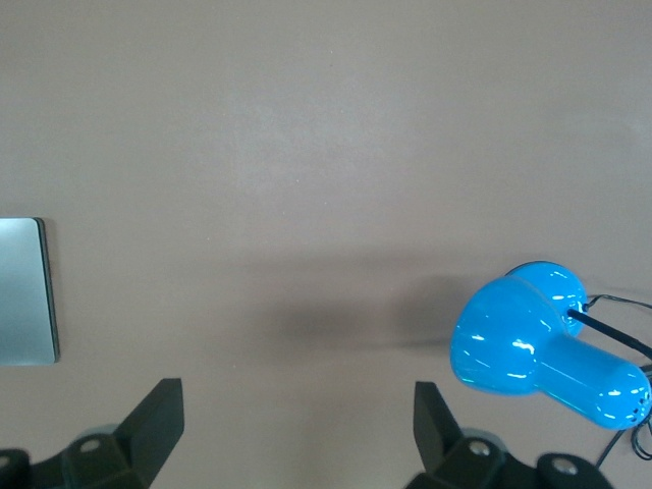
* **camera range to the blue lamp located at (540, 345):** 12.9 in
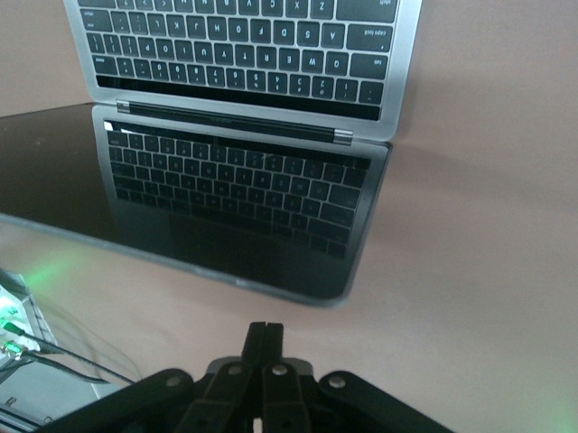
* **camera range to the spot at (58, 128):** 12.7 in
